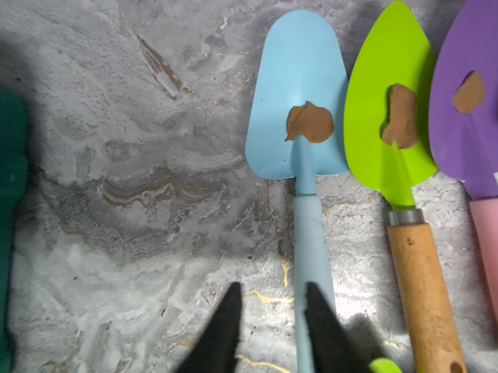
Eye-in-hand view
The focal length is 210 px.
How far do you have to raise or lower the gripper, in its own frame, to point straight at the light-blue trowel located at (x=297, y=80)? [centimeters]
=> About 7.9cm up.
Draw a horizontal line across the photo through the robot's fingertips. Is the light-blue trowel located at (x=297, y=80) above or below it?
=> In the photo, the light-blue trowel located at (x=297, y=80) is above the robot's fingertips.
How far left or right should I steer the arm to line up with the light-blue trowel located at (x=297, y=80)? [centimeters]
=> 1.3cm right, more or less.
